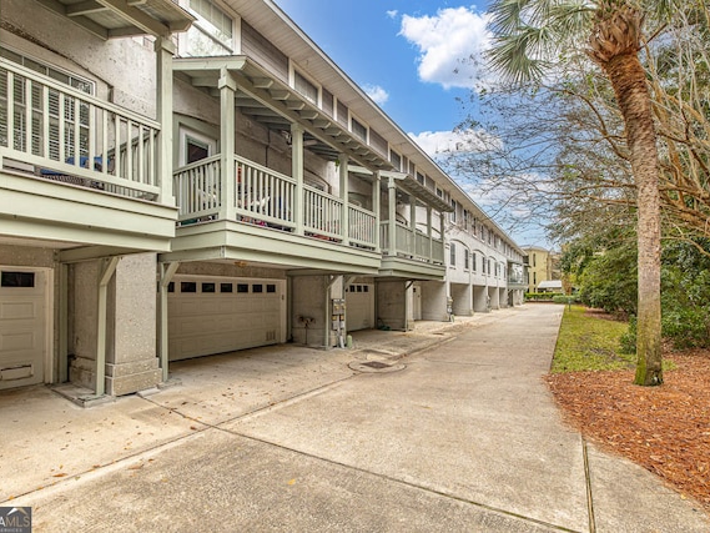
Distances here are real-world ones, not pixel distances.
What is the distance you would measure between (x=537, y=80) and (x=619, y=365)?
641cm

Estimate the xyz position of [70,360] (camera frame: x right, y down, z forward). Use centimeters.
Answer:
(-475, 156, 631)

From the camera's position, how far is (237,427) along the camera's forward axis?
15.6 ft

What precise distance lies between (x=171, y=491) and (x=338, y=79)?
11.3 m

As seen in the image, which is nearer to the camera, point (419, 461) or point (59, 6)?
point (419, 461)

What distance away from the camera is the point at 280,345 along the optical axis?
1073 centimetres

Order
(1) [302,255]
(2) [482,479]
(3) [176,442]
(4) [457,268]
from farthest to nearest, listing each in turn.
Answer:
(4) [457,268] > (1) [302,255] > (3) [176,442] > (2) [482,479]

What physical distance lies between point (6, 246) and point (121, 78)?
3.21m

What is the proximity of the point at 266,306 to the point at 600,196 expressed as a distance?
352 inches

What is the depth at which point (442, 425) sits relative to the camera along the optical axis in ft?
16.1

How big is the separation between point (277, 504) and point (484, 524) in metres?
1.61

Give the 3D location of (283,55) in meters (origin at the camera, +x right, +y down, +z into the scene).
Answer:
(-1.92, -5.67, 10.21)

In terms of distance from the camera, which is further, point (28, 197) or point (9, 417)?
point (9, 417)

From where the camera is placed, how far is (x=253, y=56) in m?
9.24

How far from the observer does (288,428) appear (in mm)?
4727

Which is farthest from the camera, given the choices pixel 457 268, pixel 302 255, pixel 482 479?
pixel 457 268

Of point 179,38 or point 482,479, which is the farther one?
point 179,38

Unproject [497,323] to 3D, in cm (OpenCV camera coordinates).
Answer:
(713, 288, 1917)

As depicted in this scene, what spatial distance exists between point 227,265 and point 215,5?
5739 millimetres

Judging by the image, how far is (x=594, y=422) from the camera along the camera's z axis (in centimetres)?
493

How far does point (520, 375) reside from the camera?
7851mm

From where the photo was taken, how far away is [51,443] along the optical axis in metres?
4.11

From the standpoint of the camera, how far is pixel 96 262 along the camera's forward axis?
6.00 m
